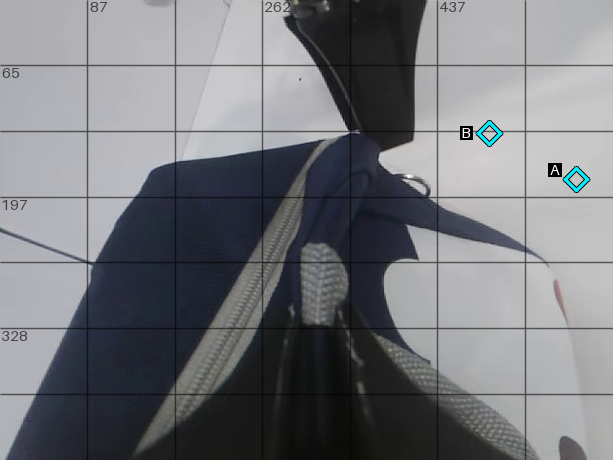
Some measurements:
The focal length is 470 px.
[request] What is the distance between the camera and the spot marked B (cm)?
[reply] 31
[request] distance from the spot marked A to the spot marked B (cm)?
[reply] 7
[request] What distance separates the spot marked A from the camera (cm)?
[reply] 27
